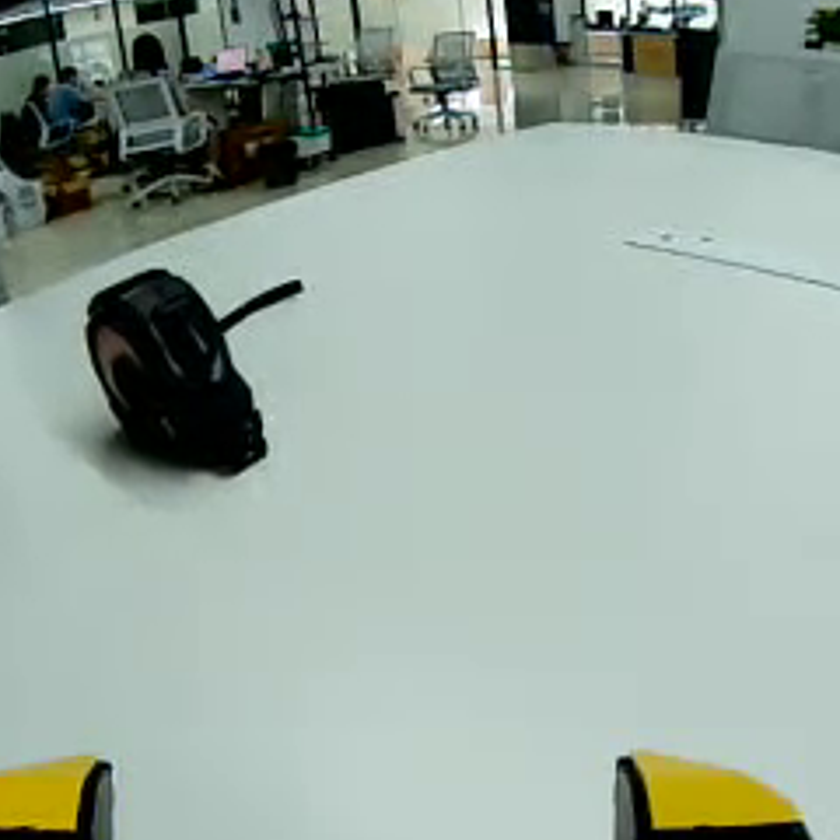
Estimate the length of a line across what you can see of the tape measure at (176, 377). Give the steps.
Actual size ≈ 8.1 cm
Endpoints: (160, 455), (195, 291)
Size in the image = √((195 - 160)² + (455 - 291)²) = 168 px
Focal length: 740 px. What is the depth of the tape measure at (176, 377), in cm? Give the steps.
Distance = focal length × actual size / size in the image = 740 × 8.1 / 168 = 35.7 cm
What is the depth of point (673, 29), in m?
4.87
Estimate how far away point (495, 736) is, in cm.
19.8
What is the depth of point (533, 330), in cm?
43.4
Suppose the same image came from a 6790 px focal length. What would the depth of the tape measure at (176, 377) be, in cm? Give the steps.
Distance = focal length × actual size / size in the image = 6790 × 8.1 / 168 = 327.4 cm
